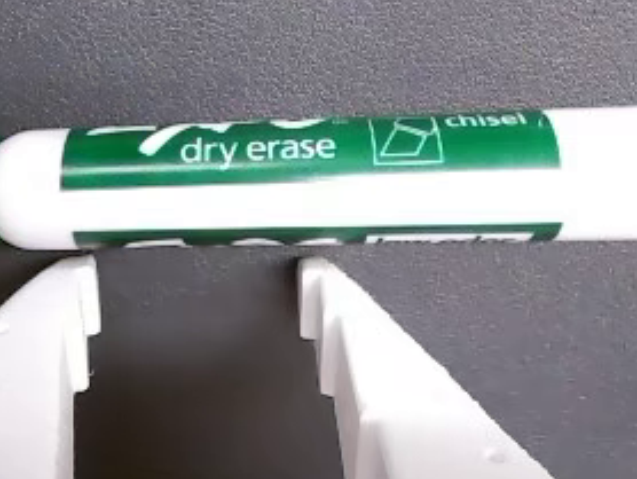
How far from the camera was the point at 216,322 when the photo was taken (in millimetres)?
129

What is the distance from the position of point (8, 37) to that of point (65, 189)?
0.036 metres

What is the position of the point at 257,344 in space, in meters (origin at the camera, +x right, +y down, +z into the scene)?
(-0.014, 0.023, 0.132)

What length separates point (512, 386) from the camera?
0.477 feet

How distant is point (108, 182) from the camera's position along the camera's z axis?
0.324 ft

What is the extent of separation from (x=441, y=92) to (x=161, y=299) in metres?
0.074

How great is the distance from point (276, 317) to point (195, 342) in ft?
0.062

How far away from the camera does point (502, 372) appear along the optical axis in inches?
5.67

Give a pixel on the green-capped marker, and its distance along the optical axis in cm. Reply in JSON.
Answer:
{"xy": [248, 179], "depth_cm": 10.2}

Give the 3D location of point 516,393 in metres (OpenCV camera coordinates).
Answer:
(0.044, 0.033, 0.146)

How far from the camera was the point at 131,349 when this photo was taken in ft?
0.421

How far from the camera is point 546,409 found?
0.149m

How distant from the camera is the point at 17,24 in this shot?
10.1 cm

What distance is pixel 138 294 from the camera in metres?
0.124
